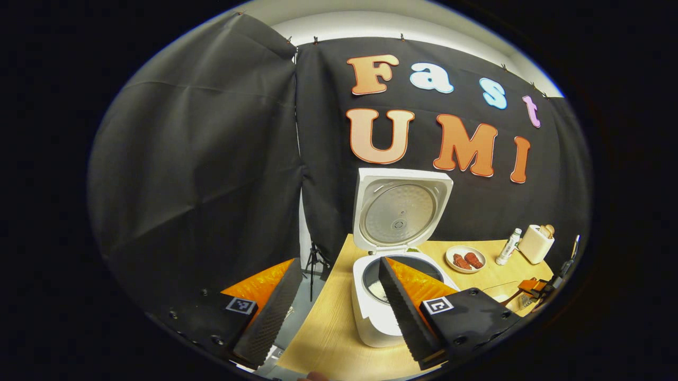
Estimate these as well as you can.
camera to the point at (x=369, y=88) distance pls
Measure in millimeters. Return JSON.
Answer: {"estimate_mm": 713}
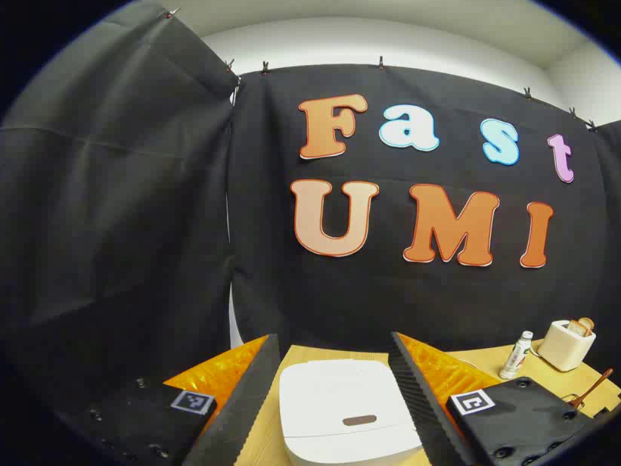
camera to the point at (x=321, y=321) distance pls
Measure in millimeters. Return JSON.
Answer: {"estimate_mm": 944}
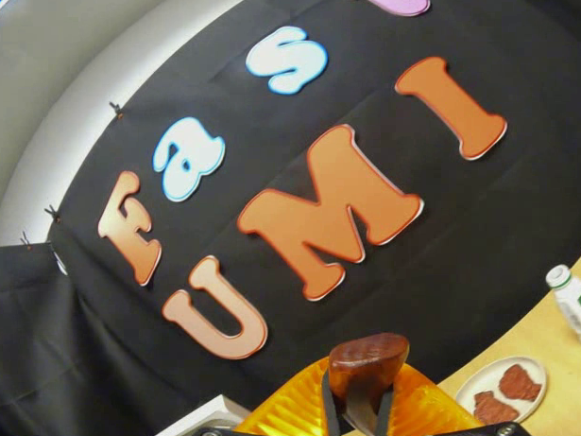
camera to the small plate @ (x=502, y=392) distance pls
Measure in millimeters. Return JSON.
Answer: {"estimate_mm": 370}
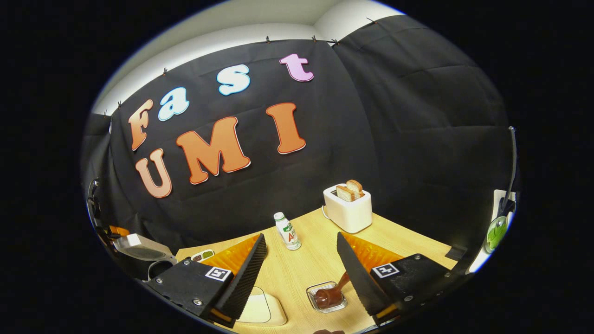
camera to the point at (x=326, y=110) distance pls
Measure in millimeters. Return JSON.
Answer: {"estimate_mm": 816}
